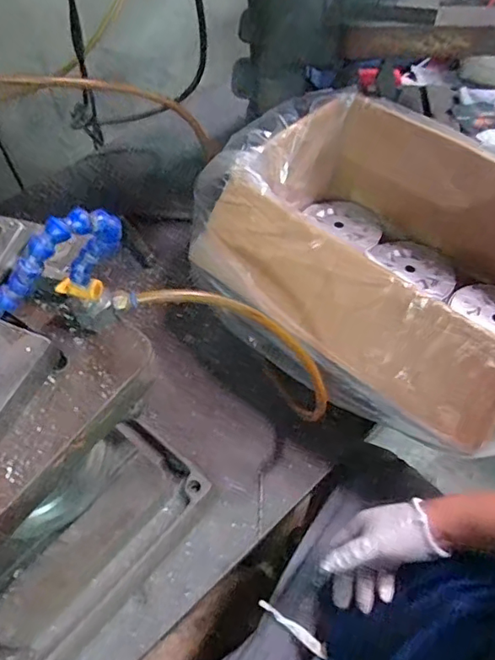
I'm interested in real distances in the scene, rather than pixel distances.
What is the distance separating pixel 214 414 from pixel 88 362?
0.334 m

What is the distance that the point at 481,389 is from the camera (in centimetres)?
54.4

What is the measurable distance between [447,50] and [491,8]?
0.076 metres

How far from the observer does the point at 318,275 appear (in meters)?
0.628

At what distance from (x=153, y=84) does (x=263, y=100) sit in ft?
1.604

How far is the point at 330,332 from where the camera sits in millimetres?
617

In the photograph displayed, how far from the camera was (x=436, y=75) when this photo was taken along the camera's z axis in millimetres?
1108

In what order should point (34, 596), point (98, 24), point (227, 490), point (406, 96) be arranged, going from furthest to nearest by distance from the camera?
1. point (98, 24)
2. point (406, 96)
3. point (227, 490)
4. point (34, 596)

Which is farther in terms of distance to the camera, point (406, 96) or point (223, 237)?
point (406, 96)

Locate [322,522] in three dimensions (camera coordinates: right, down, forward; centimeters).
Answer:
(9.4, 24.1, 66.0)

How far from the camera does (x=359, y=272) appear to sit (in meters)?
0.606

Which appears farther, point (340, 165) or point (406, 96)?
point (406, 96)

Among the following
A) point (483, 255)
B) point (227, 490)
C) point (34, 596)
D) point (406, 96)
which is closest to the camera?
point (34, 596)

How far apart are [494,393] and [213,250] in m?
0.378

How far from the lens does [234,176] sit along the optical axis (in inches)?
27.11

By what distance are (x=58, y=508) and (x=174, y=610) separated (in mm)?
178

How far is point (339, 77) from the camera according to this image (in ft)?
2.920

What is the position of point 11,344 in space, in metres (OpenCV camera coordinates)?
(-0.187, 0.011, 0.419)

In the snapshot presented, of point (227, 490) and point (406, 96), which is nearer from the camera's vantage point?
point (227, 490)

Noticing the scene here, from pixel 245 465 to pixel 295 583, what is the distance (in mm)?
155

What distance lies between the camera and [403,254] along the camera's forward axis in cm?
84.5

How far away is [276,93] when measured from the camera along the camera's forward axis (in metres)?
0.925

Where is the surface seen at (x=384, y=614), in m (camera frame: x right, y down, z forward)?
(0.141, 0.292, 0.539)
